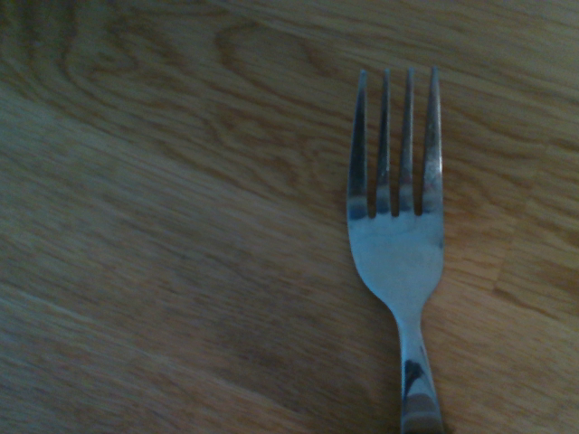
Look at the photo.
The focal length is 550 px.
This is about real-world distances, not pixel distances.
Tell me how far it is between the spot at (473, 349) and the spot at (143, 242).

3.9 inches

What's the distance from my viewpoint to the spot at (331, 271)?

6.3 inches

From the viewpoint of this shot, is the spot at (475, 320) under 3.1 inches away? Write 1 for yes and 0 for no.

0

From where this photo was taken, how far away is the spot at (320, 32)?

6.8 inches

Please report the distance between the lens and the spot at (495, 126).

6.5 inches

Tell me the distance between the spot at (320, 32) and the spot at (495, 126).

2.4 inches

Give the depth of the spot at (473, 349) relative to the camera.

6.1 inches

How much distance separates the camera from the spot at (130, 45)?

6.9 inches

